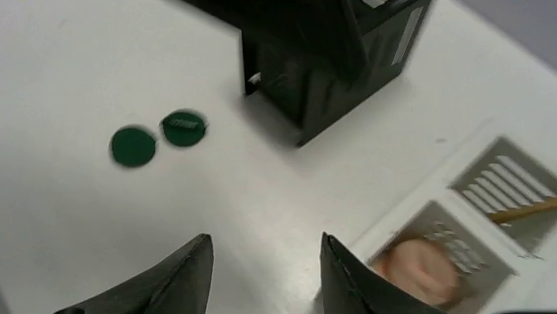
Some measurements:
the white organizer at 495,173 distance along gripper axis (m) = 0.15
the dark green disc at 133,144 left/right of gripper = left
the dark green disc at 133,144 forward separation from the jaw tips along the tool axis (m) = 0.25
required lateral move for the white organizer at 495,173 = right
